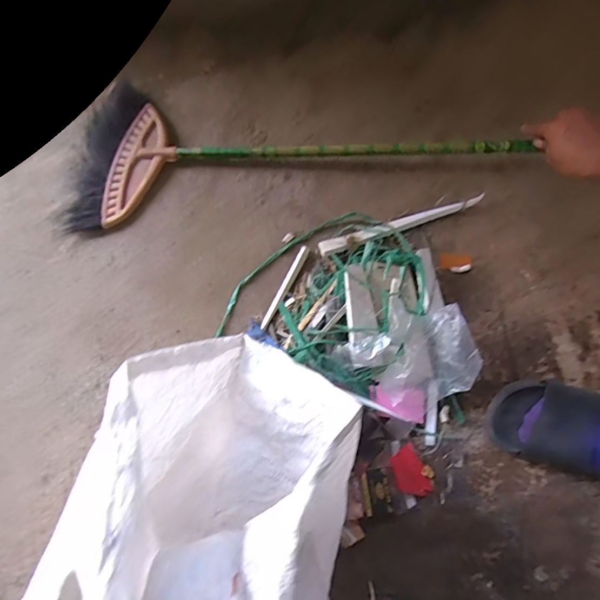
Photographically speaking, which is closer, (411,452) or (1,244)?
(411,452)

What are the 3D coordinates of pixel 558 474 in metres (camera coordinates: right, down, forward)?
(0.375, 0.254, 0.597)

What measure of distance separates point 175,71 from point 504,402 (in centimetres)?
78.2

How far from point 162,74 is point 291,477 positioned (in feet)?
2.350

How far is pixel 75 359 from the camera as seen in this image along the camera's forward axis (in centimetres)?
66.5

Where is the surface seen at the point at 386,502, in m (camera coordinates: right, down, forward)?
(0.123, 0.290, 0.587)

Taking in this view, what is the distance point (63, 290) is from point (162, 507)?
38.4cm

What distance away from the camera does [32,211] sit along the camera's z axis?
0.702m

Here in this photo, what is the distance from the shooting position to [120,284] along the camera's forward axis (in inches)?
26.66

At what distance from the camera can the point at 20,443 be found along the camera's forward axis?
64.3 cm

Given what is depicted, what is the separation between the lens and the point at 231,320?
664 millimetres

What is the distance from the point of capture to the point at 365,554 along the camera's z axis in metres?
0.595

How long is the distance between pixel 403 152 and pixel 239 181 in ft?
0.912

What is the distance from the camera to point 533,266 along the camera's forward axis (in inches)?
25.86

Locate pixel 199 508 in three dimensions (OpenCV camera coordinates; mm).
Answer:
(-149, 308, 605)

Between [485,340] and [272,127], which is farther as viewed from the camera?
[272,127]

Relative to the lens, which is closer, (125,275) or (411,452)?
(411,452)

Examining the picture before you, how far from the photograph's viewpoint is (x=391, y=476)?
1.966 ft

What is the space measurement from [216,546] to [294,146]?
22.43 inches

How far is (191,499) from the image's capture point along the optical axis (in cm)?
61.1

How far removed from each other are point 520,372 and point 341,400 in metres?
0.343
